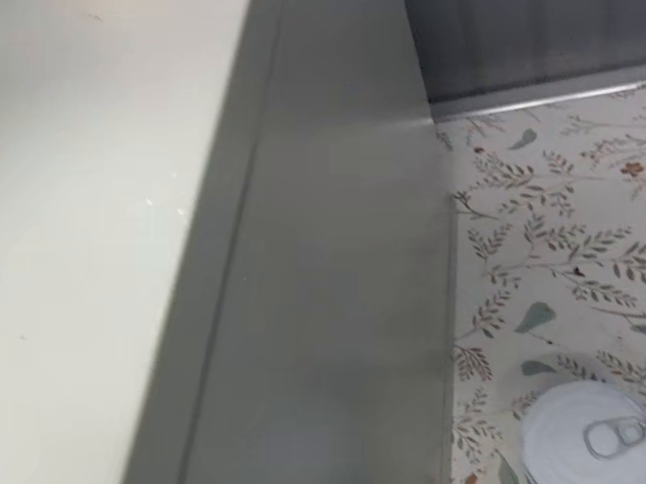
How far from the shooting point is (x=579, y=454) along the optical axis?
0.380 metres

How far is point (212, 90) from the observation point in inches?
7.12

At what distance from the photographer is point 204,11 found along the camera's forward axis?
205 millimetres

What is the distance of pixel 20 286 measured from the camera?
0.536ft

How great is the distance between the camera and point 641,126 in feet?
1.882

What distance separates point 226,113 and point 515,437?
35.7cm

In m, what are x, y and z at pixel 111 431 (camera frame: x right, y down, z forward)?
(-0.042, 0.035, 0.129)

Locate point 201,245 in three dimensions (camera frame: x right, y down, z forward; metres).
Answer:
(-0.029, 0.001, 0.157)

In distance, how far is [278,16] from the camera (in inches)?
8.53

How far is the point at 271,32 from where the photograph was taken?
21.1 centimetres

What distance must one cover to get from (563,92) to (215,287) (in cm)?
53.6

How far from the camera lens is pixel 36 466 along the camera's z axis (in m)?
0.130

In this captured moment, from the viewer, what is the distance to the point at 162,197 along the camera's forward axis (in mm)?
164

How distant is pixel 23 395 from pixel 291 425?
82 millimetres

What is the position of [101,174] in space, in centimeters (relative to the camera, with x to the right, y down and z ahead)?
(-5.9, -1.6, 17.7)
